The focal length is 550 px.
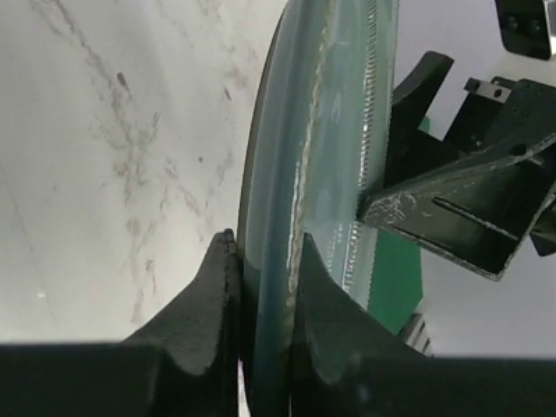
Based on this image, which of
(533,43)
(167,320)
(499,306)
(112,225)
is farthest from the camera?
(499,306)

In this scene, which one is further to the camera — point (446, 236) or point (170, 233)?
point (170, 233)

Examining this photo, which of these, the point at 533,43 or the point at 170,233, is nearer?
the point at 533,43

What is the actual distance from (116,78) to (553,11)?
0.933 feet

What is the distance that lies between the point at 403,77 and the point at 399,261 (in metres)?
0.258

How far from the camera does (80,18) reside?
365 mm

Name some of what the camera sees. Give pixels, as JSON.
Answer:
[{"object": "plate", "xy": [329, 119]}]

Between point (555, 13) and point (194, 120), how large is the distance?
27.9 cm

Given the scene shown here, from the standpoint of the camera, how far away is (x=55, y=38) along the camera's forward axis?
1.137 feet

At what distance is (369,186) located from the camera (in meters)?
0.266

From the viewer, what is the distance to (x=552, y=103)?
26.6cm

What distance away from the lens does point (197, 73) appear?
46.6 cm

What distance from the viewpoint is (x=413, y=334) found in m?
0.819

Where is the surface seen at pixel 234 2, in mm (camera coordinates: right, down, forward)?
(-43, -205, 531)

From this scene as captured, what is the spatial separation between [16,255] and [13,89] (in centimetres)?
9.8

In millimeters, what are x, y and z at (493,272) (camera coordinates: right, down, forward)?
(107, 32, 274)

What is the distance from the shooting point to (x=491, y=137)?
1.006ft

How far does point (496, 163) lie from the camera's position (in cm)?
25.9
